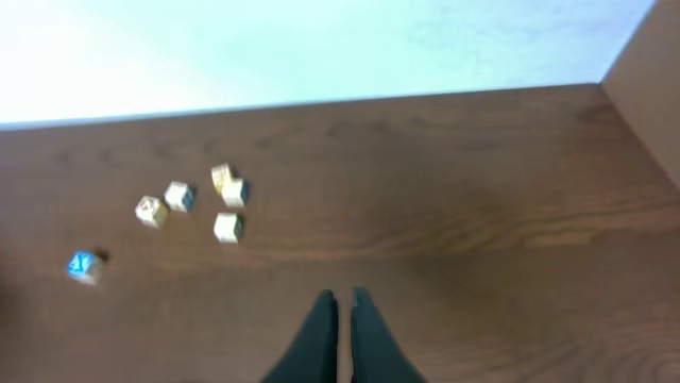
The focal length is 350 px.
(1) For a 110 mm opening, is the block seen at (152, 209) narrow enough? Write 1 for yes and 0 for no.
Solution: 1
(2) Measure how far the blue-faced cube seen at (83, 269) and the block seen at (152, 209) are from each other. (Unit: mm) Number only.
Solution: 122
